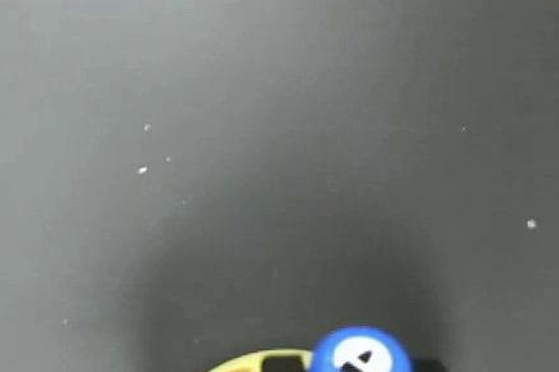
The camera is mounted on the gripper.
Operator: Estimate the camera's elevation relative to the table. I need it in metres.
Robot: 0.298
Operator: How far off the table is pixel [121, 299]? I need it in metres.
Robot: 0.000
